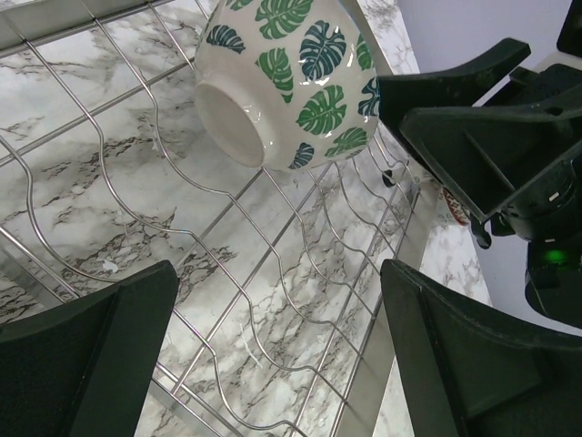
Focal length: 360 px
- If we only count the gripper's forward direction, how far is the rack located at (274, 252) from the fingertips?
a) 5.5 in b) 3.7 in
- b
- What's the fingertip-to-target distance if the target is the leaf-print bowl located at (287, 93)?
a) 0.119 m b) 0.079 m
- b
